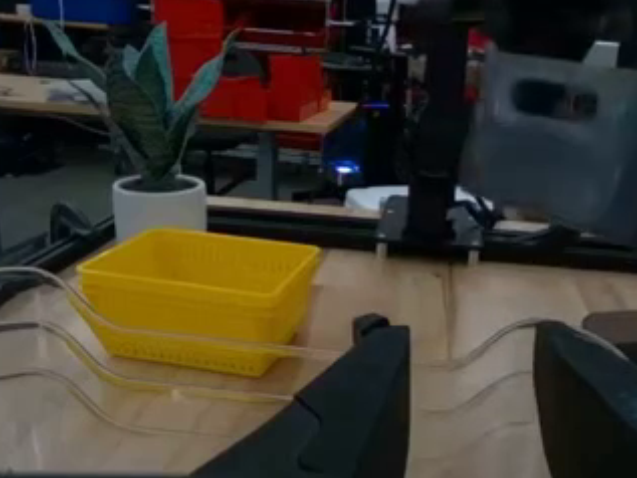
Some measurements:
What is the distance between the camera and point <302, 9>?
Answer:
approx. 3158 mm
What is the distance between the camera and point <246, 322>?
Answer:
approx. 484 mm
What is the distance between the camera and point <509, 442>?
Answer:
approx. 434 mm
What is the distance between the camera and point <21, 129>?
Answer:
approx. 4099 mm
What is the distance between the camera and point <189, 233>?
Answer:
approx. 601 mm
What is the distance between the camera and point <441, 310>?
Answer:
approx. 627 mm
